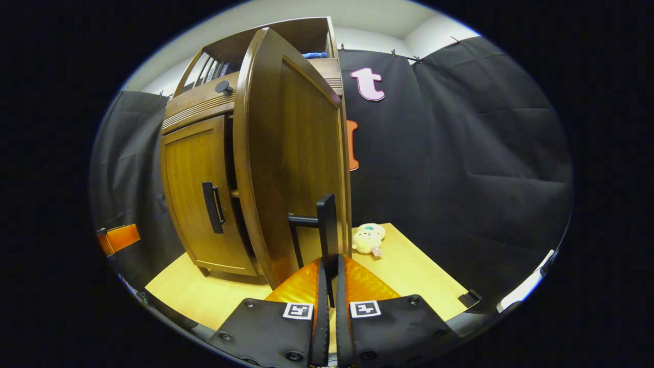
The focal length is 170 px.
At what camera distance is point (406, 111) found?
883mm

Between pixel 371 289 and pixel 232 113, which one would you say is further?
pixel 232 113

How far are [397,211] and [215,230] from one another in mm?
1011

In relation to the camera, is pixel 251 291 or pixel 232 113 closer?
pixel 232 113

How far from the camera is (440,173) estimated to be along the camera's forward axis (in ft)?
2.862

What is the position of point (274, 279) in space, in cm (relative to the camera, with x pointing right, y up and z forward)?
(-5.2, -9.9, 12.8)

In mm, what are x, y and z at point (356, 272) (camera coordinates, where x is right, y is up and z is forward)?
(21, -70, 104)

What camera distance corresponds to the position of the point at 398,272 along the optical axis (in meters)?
0.509

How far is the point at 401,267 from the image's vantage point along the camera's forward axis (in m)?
0.540

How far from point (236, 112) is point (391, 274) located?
67.2cm

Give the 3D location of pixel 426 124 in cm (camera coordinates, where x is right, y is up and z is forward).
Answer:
(67.3, 48.9, 89.5)

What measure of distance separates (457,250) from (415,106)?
1113 millimetres

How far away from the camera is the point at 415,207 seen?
99.4 centimetres

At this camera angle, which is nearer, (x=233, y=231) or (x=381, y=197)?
(x=233, y=231)

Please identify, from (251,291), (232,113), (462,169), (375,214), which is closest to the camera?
(232,113)

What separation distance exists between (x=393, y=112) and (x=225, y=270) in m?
1.267

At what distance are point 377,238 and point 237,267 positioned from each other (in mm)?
609

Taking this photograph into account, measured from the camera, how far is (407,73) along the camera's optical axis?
2.684 ft

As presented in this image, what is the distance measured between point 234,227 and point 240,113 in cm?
38.9

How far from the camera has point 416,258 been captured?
0.574m

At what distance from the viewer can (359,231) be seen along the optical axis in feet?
2.600

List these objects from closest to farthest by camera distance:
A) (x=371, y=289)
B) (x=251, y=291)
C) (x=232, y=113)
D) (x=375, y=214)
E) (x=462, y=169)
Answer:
(x=371, y=289) < (x=232, y=113) < (x=251, y=291) < (x=462, y=169) < (x=375, y=214)

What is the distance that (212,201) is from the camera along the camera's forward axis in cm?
31.8
